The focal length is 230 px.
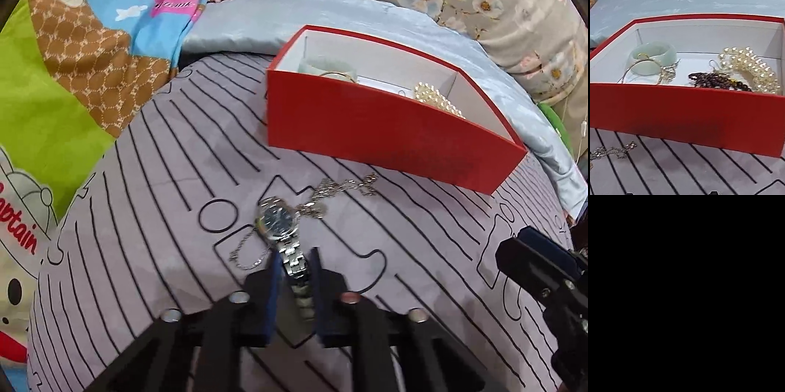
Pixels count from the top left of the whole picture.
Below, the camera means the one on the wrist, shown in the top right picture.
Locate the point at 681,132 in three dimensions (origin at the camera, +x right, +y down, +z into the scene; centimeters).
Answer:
(-0.6, 3.1, 20.3)

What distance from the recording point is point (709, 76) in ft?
0.890

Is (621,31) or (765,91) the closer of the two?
(765,91)

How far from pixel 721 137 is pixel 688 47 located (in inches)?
7.79

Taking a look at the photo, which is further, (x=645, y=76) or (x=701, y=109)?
(x=645, y=76)

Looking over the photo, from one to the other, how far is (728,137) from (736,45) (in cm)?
17.8

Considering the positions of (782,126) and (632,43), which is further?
(632,43)

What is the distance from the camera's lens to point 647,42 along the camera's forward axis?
14.45 inches

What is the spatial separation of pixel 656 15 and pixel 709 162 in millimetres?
330

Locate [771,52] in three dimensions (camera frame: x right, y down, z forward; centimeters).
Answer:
(12.0, -7.0, 31.1)

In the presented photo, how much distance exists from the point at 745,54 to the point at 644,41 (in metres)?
0.173

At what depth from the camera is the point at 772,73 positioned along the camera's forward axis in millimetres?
247

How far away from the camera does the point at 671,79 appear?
30.0cm

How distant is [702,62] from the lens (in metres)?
0.328

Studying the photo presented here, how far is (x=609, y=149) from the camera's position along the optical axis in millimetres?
220

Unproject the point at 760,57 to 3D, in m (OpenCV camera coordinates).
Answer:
(0.107, -0.062, 0.320)

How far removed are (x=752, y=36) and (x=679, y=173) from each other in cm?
21.8

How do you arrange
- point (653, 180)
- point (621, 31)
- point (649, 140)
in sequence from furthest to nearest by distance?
point (621, 31), point (649, 140), point (653, 180)

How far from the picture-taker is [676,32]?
342 millimetres

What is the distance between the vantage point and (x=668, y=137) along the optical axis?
215mm

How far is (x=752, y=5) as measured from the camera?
41.8 centimetres

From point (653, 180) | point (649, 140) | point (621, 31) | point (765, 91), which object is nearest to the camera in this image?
point (653, 180)

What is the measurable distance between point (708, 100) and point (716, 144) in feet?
0.167
